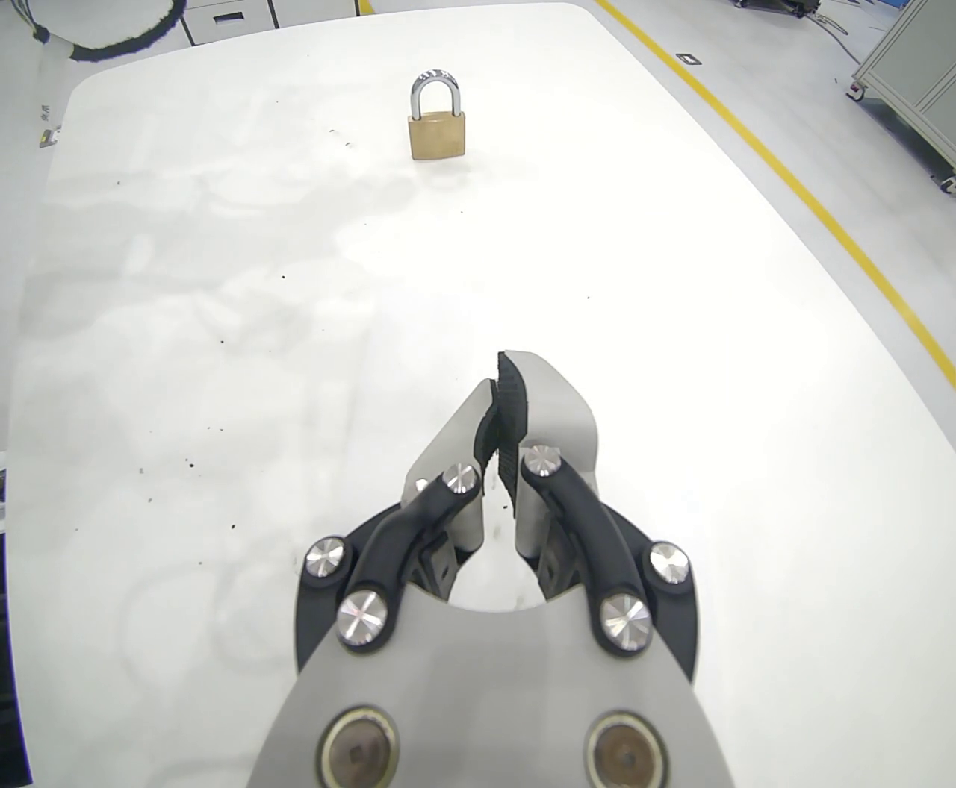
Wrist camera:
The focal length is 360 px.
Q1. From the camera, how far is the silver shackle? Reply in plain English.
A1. The silver shackle sits 24.4 cm from the camera.

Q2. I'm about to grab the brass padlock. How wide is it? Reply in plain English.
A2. The brass padlock measures 4.1 cm across.

